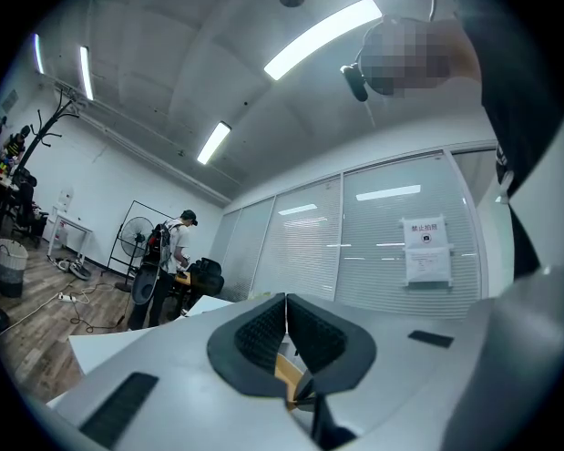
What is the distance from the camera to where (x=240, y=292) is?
2.01 metres

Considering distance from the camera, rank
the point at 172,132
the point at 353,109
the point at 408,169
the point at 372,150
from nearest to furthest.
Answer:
the point at 408,169 < the point at 372,150 < the point at 353,109 < the point at 172,132

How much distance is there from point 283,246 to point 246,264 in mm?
819

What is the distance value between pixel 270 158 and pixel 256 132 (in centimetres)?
73.4

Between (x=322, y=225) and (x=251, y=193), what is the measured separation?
82.57 inches

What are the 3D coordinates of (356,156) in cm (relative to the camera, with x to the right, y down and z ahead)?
(92.8, -86.6, 147.4)

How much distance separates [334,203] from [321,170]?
2.078 feet

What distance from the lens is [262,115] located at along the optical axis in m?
2.22

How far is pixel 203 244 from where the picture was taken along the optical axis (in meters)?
3.53

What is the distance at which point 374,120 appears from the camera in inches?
51.87

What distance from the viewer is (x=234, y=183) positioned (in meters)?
4.04

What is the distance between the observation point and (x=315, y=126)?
85.81 inches

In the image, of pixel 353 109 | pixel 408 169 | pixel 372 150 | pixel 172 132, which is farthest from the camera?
pixel 172 132

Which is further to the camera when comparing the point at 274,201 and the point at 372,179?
the point at 274,201

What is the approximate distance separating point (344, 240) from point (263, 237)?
124.1cm

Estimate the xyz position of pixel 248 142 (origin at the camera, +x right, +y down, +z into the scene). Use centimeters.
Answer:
(-80.0, -194.6, 289.4)

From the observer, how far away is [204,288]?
1.60 metres

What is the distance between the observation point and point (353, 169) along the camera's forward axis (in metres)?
1.40

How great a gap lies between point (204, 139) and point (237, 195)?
1.75 metres

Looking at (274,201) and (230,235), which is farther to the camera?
(230,235)

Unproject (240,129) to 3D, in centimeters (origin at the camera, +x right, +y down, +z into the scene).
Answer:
(-93.8, -211.3, 261.1)

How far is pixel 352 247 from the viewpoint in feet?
3.77

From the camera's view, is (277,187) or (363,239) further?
(277,187)
